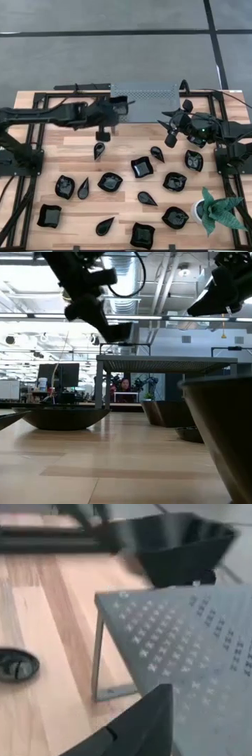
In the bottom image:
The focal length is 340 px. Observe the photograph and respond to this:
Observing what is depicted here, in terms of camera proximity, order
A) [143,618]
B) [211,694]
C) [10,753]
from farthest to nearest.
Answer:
[10,753]
[143,618]
[211,694]

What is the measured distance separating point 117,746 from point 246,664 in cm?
22.0

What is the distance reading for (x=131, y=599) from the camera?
1.041 ft

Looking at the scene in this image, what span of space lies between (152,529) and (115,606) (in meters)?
0.074

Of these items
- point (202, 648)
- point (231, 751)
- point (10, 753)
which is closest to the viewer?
point (231, 751)

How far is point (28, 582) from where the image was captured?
1.894ft

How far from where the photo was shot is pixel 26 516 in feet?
2.550

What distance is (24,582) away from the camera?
57.5 cm

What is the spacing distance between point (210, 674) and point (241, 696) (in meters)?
0.029

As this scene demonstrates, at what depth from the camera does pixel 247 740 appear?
0.665 ft

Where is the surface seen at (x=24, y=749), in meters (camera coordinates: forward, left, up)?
(0.339, 0.095, -0.114)

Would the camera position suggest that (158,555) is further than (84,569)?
No

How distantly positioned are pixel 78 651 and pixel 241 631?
0.233m

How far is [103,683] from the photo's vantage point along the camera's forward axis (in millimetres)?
417

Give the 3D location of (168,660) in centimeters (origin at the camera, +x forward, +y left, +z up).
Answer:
(25.6, -3.3, -2.3)

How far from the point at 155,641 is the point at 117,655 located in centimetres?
19.2

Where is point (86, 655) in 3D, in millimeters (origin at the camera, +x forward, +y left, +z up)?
(453, 49, -33)

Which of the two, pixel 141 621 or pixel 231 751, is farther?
pixel 141 621

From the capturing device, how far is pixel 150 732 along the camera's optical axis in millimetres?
73

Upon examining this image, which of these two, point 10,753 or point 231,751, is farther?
point 10,753

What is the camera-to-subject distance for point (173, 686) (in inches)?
9.29

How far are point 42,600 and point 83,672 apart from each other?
0.537ft

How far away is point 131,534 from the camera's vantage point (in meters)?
0.267
